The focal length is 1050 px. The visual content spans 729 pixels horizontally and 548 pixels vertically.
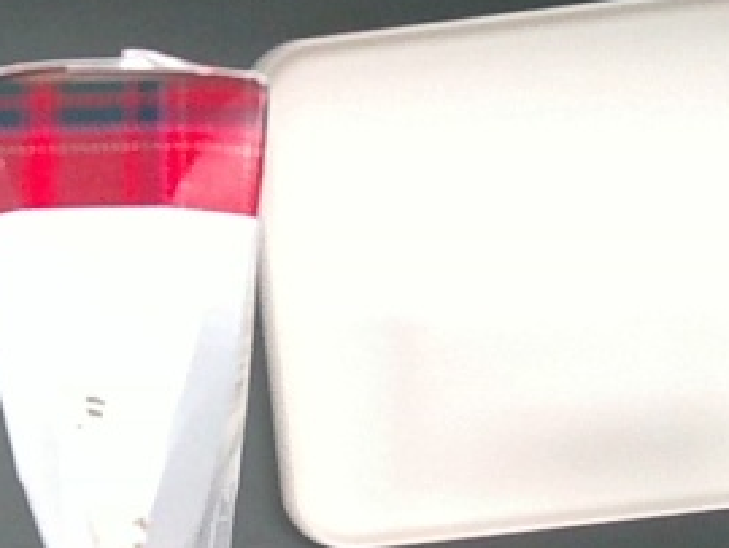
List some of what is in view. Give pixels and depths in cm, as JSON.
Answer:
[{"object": "box", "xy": [117, 365], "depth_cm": 13.9}, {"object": "tray", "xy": [630, 260], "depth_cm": 57.0}]

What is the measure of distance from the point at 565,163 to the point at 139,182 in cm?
44.1

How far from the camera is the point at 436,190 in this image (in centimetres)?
55.6

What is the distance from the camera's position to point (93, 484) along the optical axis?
0.134 m

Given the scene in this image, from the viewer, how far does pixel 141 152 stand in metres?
0.147

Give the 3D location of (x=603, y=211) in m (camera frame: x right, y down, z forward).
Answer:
(0.119, -0.030, 0.568)

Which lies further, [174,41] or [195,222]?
[174,41]

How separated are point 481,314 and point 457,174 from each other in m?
0.073

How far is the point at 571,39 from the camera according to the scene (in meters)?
0.563

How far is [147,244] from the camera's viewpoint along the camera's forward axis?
0.144 metres

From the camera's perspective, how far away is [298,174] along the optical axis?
546mm

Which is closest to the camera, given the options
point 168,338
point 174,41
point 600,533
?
point 168,338

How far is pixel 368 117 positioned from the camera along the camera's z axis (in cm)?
55.0

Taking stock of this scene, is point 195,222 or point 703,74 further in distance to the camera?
point 703,74

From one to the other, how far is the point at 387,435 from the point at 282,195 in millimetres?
137

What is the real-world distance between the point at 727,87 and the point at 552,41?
0.091 metres

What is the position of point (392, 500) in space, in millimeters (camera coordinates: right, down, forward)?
(15, 121, 558)

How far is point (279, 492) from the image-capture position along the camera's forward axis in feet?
1.813
